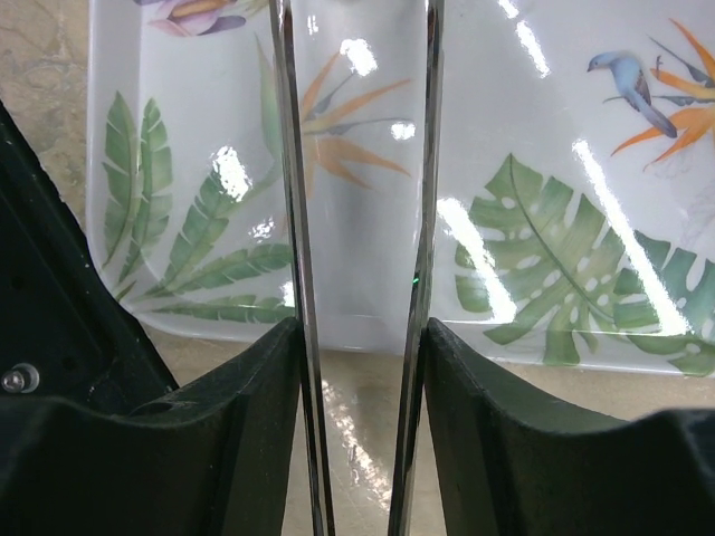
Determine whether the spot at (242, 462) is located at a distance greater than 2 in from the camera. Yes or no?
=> yes
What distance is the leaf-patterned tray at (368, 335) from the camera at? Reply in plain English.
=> Roughly 7.1 in.
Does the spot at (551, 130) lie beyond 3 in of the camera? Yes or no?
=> yes
